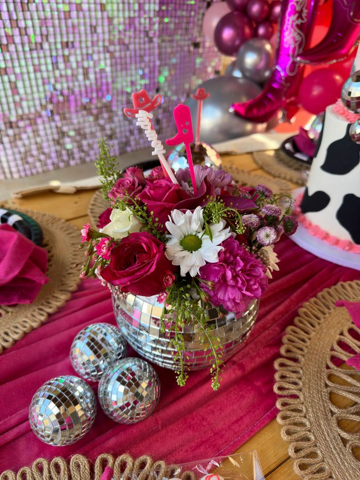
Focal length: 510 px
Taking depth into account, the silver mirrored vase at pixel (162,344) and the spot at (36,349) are 20.7 cm apart.
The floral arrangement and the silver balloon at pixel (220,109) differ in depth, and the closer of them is the floral arrangement.
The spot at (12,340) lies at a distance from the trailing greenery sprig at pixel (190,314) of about 29.6 cm.
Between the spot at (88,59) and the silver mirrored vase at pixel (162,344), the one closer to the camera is the silver mirrored vase at pixel (162,344).
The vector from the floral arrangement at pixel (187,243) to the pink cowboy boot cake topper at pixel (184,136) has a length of 12.8 cm.
